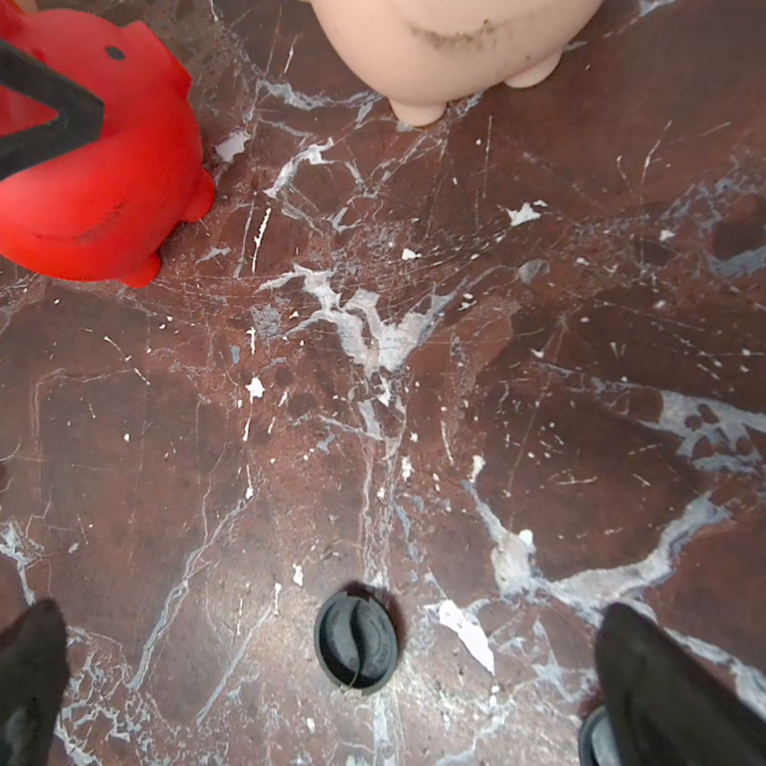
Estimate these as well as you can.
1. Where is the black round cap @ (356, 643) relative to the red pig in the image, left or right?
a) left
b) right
b
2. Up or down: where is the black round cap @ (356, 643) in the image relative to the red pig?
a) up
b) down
b
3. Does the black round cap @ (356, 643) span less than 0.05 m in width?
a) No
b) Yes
b
